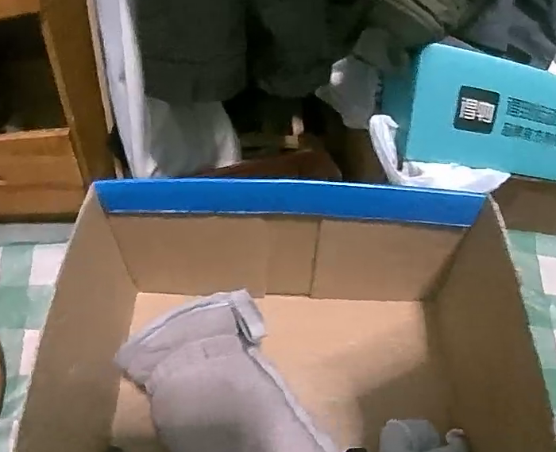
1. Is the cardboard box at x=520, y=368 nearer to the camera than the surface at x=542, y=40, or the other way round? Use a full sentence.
Between the surface at x=542, y=40 and the cardboard box at x=520, y=368, the lens is nearest to the cardboard box at x=520, y=368.
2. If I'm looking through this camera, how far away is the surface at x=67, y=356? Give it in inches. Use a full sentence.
The surface at x=67, y=356 lies at roughly 8.7 in from the camera.
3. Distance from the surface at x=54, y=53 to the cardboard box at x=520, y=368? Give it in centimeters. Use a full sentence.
From the cardboard box at x=520, y=368 to the surface at x=54, y=53 it is 66.1 cm.
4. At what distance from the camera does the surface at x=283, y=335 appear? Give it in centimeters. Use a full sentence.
The depth of the surface at x=283, y=335 is 32.4 cm.
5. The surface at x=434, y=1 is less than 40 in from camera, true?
Yes
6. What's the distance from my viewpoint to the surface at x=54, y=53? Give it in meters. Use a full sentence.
The estimated depth of the surface at x=54, y=53 from the camera is 0.605 m.
